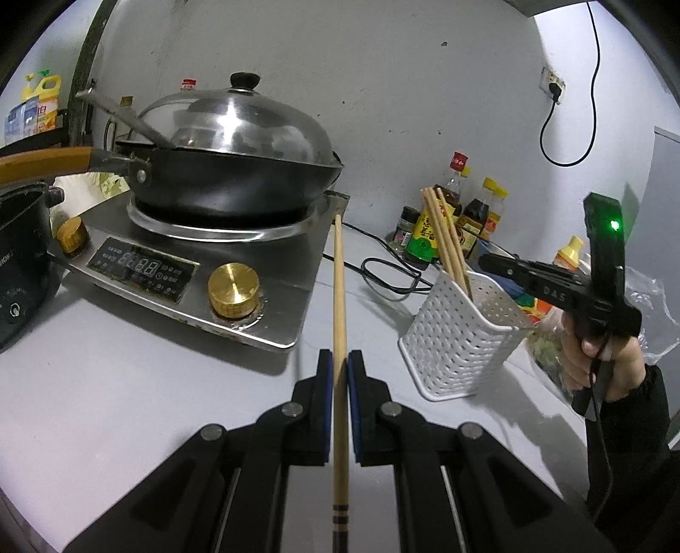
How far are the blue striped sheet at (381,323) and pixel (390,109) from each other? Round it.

not in this picture

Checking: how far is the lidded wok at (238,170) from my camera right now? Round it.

20 cm

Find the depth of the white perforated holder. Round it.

22 cm

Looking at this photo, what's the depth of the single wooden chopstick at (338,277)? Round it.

17 cm

